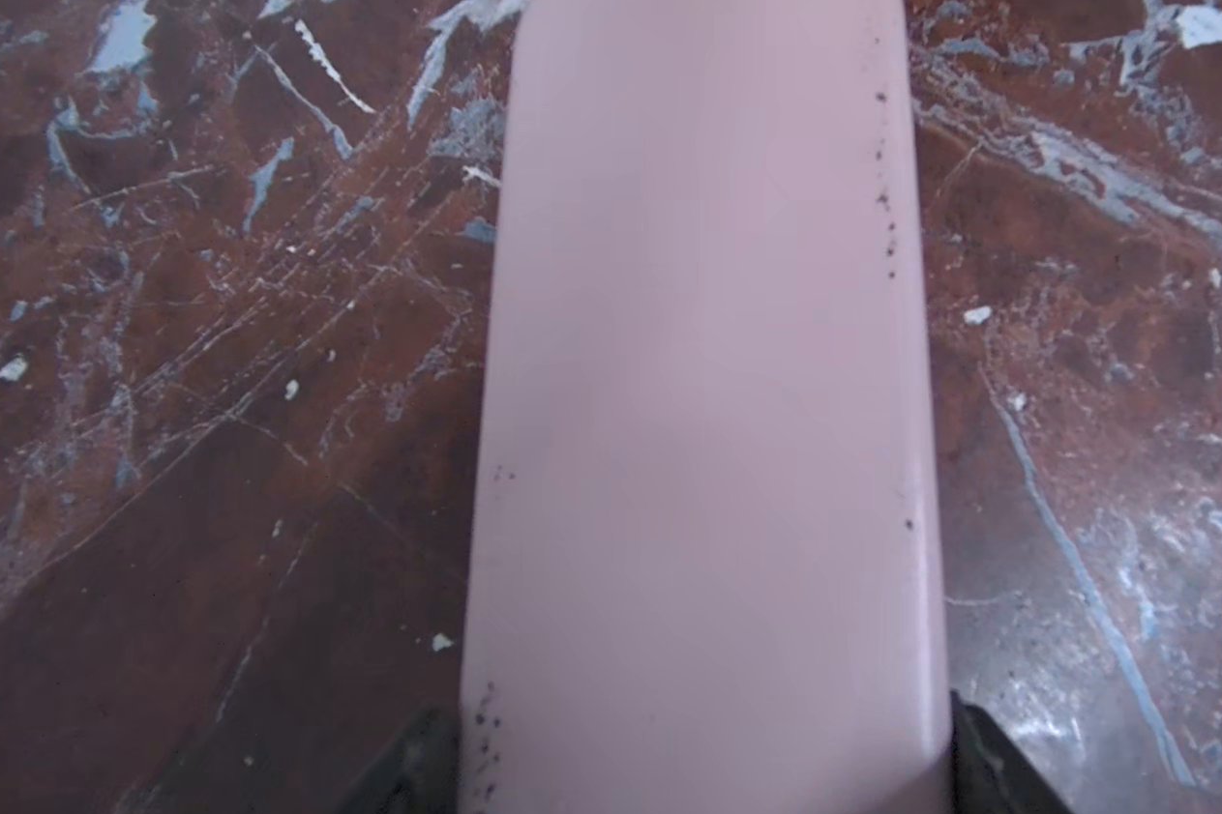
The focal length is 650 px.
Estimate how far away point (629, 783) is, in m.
0.085
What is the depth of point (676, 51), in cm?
10.8
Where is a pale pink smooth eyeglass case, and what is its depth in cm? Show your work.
Position in the image: (707, 685)
Endpoints: (481, 449), (932, 449)
Apparent size = 932 - 481 = 451 px
Real size ≈ 6.4 cm
Depth = focal length · real size / apparent size = 650 · 6.4 / 451 = 9.2 cm
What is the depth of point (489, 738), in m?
0.088
